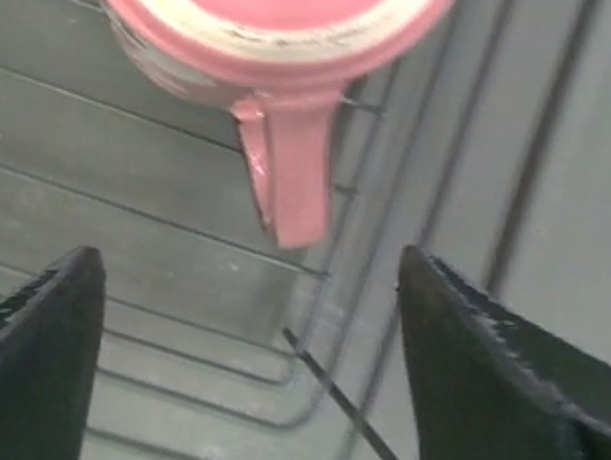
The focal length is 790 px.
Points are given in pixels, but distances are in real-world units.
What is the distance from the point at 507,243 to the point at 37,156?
181 mm

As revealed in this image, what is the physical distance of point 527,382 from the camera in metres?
0.088

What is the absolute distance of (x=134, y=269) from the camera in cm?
28.7

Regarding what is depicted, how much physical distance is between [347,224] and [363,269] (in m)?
0.018

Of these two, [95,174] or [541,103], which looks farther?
[541,103]

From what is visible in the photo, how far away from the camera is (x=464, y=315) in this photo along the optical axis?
11.0 centimetres

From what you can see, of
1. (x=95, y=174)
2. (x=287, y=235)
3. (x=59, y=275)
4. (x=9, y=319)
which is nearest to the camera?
(x=9, y=319)

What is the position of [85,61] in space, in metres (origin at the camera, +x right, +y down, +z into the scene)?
(-0.079, -0.060, 0.275)

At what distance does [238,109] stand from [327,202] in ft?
0.147

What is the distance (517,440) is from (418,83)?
0.753 ft

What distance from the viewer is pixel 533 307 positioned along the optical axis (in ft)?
1.049

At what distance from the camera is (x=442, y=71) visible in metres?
0.301

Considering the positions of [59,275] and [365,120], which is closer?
[59,275]

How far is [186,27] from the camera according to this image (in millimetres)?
149

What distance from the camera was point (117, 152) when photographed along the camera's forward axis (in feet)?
0.921

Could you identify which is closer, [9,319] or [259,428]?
[9,319]

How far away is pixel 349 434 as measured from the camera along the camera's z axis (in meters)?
0.310

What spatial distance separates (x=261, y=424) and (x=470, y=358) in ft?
0.696

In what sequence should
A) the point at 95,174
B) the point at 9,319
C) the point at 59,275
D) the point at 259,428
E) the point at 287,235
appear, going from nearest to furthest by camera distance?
the point at 9,319 < the point at 59,275 < the point at 287,235 < the point at 95,174 < the point at 259,428

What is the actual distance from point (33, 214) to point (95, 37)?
6.7cm

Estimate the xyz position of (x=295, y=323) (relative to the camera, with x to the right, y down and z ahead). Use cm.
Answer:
(-0.4, 3.5, 30.1)

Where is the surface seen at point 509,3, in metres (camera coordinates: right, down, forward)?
(0.079, -0.088, 0.303)

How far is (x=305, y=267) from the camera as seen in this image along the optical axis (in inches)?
11.80
